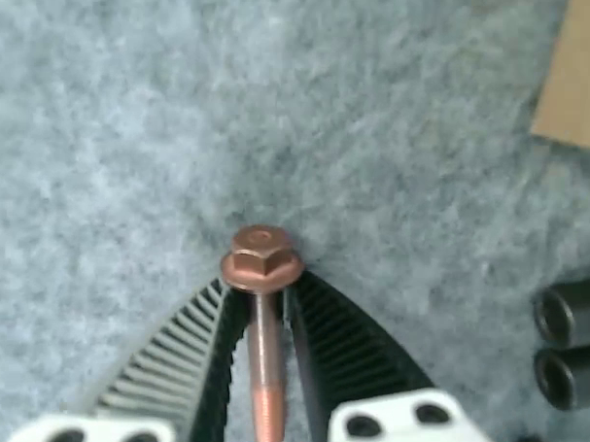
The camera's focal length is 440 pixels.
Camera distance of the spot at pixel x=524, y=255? 11.8cm
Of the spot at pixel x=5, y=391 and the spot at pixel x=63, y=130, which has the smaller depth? the spot at pixel x=63, y=130
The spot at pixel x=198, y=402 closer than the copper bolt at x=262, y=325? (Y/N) Y
